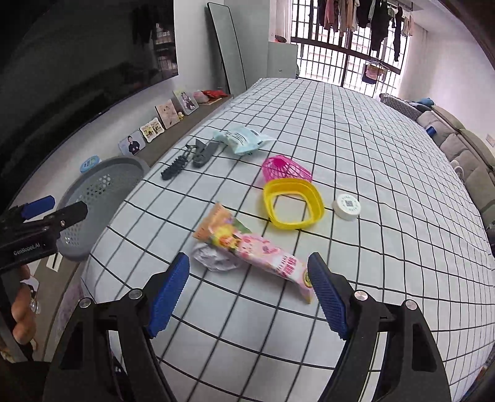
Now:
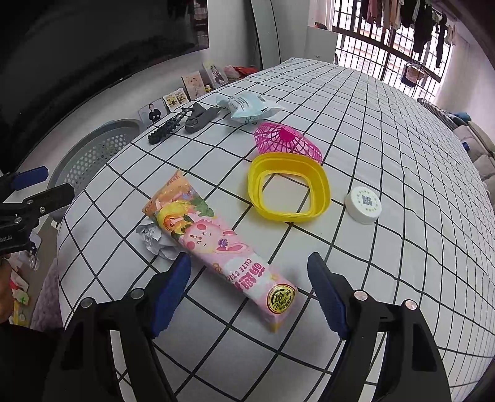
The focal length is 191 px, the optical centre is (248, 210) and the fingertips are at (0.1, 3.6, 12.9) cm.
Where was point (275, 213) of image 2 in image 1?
[288, 223]
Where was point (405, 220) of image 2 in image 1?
[380, 211]
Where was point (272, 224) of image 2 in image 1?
[286, 232]
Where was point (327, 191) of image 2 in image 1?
[320, 202]
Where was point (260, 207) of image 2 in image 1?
[276, 221]
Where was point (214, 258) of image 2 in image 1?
[264, 259]
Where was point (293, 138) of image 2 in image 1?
[284, 163]
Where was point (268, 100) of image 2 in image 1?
[259, 133]
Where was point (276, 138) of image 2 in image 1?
[272, 166]
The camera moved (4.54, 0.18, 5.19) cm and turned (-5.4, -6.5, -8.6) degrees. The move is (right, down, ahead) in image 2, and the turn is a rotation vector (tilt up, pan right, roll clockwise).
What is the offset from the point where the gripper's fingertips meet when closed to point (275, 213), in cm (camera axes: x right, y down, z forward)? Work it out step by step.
In image 1: (288, 223)
Lens distortion: small
With the camera's turn undone = (288, 223) rotated by (5.4, 6.5, 8.6) degrees = (310, 213)
Shift in x = 310 − 275 = 35 px
Pixels from centre = 310 − 248 = 62 px
Depth = (focal length × move right − pixels from centre × move ahead) ÷ shift = (191 × 4.54 − 62 × 5.19) ÷ 35 = (867.14 − 321.78) ÷ 35 = 545.36 ÷ 35 = 15.6 cm
Right of the camera = (x − centre x) × depth ÷ focal length = (275 − 248) × 15.6 ÷ 191 = 2.2 cm
Down from the camera = (y − centre y) × depth ÷ focal length = (213 − 210) × 15.6 ÷ 191 = 0.2 cm
From the fingertips = (right, down, depth) − fingertips = (2.2, 0.2, 15.6) − (0.1, 3.6, 12.9) = (2.1, -3.4, 2.7) cm
Would closing now pinch that exact spot? no
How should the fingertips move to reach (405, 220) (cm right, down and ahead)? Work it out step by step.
In image 1: (380, 211)
Lens distortion: too large to triangulate
Depth ≈ 15.8 cm
Right of the camera ≈ 17.5 cm
Down from the camera ≈ 1.0 cm
From the fingertips = (right, down, depth) − fingertips = (17.5, 1.0, 15.8) − (0.1, 3.6, 12.9) = (17.4, -2.6, 2.9) cm
Would closing now pinch that exact spot? no
